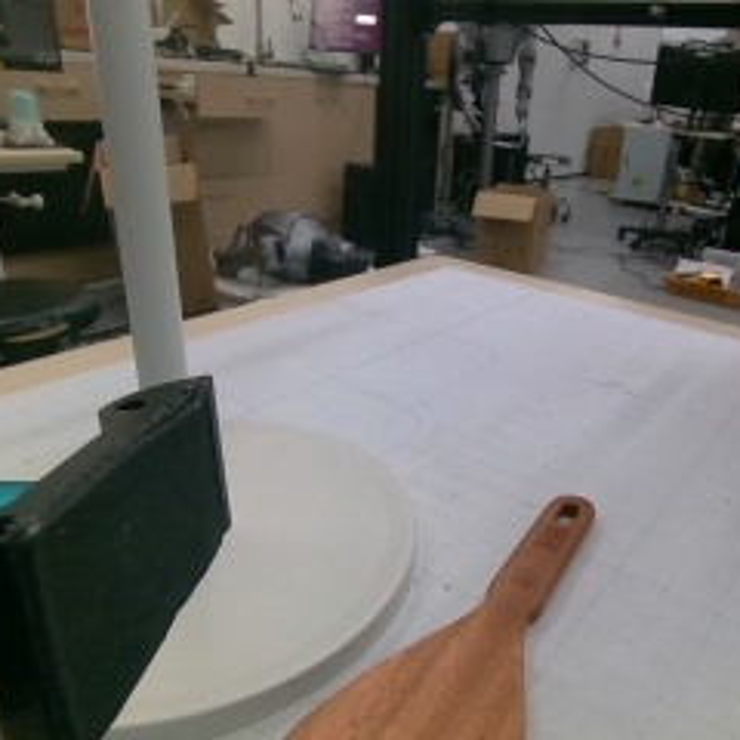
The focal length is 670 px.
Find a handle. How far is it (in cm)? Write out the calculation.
Position in the image: (531, 568)
Endpoints: (518, 543), (564, 569)
Size in pixels = √((564 − 518)² + (569 − 543)²) = 53 px
Physical size ≈ 2.5 cm
Distance from the camera = focal length × physical size / size in pixels = 670 × 2.5 / 53 = 31.6 cm
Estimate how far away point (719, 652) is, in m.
0.275
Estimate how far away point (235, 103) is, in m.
2.671
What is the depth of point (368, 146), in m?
3.522
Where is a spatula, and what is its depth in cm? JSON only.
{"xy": [442, 692], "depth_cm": 23.7}
